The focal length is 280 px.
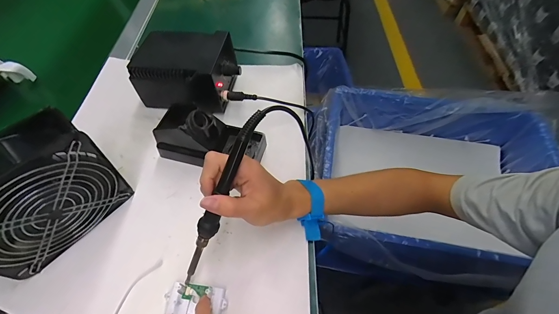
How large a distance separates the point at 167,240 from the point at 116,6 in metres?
1.38

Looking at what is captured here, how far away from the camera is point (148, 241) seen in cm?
37.1

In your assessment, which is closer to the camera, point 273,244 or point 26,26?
point 273,244

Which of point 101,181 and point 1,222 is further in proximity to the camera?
point 101,181

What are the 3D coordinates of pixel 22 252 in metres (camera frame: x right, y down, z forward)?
(-0.270, 0.101, 0.296)

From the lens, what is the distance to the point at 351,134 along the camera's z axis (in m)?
0.86

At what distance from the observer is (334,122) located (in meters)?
0.70

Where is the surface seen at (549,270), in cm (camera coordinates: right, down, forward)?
(27.6, 11.6, 28.9)

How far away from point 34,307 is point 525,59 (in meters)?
1.61

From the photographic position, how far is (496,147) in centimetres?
77.3

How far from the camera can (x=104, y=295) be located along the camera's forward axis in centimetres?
33.1

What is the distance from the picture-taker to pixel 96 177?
0.32 metres

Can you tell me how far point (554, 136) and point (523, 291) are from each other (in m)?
0.55

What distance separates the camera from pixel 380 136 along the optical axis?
84.6 centimetres

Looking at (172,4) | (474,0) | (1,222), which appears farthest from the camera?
(474,0)

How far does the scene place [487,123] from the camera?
715 millimetres

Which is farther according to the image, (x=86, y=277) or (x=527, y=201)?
(x=86, y=277)

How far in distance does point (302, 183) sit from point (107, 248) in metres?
0.27

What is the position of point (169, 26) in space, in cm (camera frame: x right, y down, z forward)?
(-25.0, -29.7, 64.1)

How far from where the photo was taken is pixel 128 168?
1.424 ft

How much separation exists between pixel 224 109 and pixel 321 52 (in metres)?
0.91

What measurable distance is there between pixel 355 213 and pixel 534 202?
7.77 inches

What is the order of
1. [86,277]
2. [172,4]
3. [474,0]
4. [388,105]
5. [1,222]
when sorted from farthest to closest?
[474,0], [388,105], [172,4], [86,277], [1,222]
